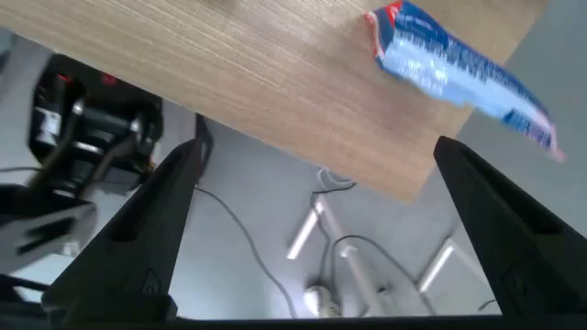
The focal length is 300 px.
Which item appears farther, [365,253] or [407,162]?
[365,253]

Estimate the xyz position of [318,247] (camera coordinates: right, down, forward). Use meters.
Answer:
(0.120, 0.401, 1.394)

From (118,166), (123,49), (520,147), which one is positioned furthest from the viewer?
(520,147)

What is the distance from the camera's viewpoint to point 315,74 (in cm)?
33.0

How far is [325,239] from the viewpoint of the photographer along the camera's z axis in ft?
4.54

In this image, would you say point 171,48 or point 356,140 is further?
point 356,140

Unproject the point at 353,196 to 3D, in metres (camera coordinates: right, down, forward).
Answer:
(0.272, 0.152, 1.336)

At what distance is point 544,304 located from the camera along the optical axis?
6.8 cm

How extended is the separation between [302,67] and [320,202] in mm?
1021

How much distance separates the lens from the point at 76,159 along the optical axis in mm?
780

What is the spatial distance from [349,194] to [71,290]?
1309 millimetres

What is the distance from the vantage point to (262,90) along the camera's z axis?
32.8 centimetres

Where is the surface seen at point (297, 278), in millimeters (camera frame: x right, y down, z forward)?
(21, 558, 1426)

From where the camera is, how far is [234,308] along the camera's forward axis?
1.42 meters

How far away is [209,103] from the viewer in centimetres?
32.5

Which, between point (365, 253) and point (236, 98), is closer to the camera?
point (236, 98)

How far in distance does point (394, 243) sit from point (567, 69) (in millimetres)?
1022

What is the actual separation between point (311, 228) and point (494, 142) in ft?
2.84

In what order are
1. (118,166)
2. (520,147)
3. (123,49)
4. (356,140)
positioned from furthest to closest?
(520,147), (118,166), (356,140), (123,49)

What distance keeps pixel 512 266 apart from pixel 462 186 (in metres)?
0.03

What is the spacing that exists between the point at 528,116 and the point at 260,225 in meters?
1.17

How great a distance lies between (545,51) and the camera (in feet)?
3.74

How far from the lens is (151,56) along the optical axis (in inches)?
11.73
